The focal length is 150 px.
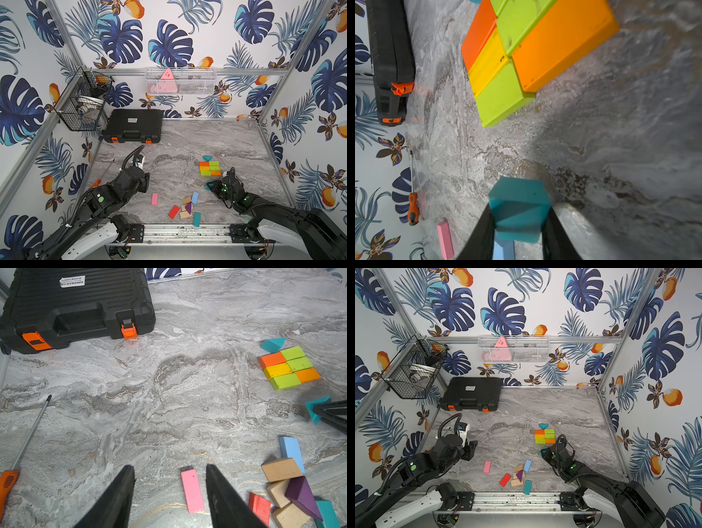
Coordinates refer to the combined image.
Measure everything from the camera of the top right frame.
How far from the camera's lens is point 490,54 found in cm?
12.3

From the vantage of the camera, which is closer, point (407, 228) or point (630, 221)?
point (630, 221)

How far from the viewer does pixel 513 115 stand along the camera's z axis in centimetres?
13.3

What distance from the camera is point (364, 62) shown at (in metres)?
0.565

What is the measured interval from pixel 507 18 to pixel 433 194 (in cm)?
40.1

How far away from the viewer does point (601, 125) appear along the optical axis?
0.280 feet

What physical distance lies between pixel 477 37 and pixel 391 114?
55.4cm

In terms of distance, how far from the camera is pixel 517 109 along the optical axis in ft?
0.402

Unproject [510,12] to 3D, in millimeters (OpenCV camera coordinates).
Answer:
(-13, -79, 103)

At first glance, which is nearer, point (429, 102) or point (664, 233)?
point (664, 233)

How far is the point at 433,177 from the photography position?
1.095 feet

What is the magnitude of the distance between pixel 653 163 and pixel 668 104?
2.6cm

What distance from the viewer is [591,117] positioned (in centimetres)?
8.9

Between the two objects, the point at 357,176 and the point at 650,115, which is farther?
the point at 357,176

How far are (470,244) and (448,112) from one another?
0.222 meters

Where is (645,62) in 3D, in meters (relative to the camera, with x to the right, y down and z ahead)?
(0.054, -0.029, 0.071)

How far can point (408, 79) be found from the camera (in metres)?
0.370
